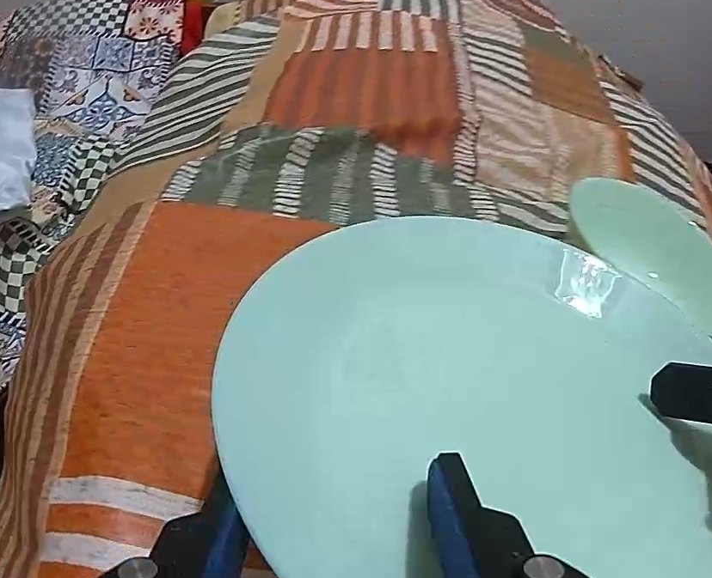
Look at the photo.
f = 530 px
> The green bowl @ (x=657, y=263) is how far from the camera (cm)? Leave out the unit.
34.1
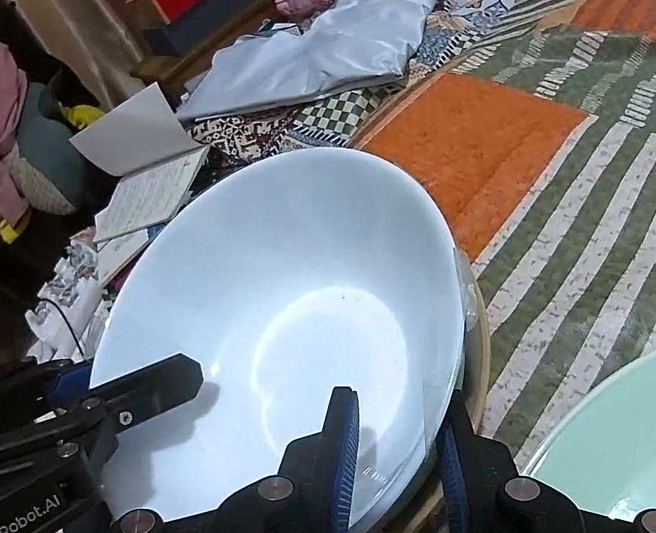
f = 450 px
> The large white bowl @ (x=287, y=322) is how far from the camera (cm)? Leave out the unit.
18.2
